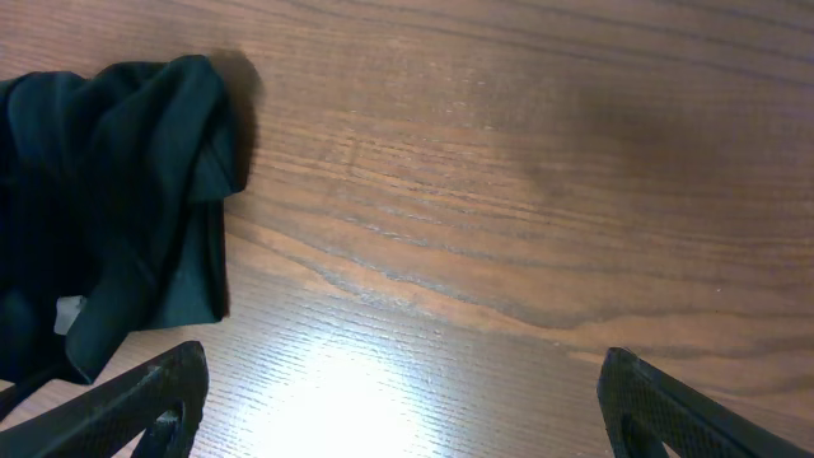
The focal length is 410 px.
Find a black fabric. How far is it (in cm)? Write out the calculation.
Pixel: (117, 139)
Edges: (119, 64), (119, 342)
Apparent size = 342 - 64 = 278 px
Real size: about 20.9 cm
Depth = focal length * real size / apparent size = 410 * 20.9 / 278 = 30.8 cm
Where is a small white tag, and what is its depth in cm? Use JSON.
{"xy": [69, 304], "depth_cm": 29.6}
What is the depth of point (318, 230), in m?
0.297
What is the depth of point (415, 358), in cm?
27.6
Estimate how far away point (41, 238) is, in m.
0.297
